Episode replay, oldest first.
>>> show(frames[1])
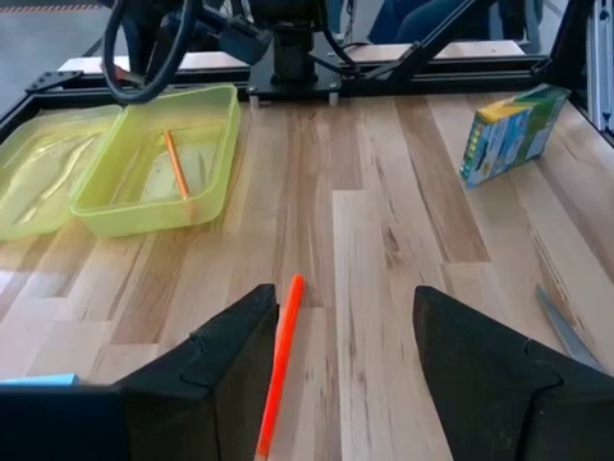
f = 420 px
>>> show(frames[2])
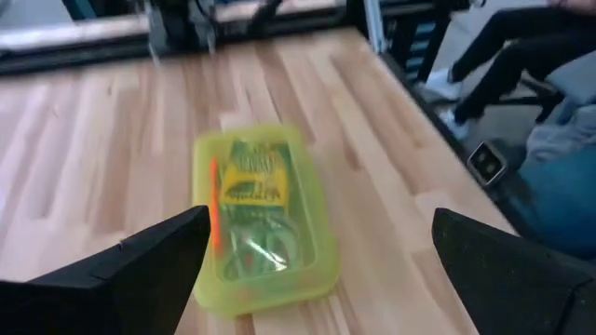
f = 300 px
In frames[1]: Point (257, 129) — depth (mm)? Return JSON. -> {"value_mm": 522}
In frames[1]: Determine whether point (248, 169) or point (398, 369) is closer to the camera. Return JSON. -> {"value": "point (398, 369)"}
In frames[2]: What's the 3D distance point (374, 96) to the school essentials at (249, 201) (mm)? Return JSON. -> {"value_mm": 305}
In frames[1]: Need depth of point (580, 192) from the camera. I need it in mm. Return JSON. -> {"value_mm": 402}
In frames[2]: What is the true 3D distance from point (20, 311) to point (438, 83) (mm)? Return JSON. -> {"value_mm": 2072}
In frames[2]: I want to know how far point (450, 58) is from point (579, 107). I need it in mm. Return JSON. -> {"value_mm": 1425}
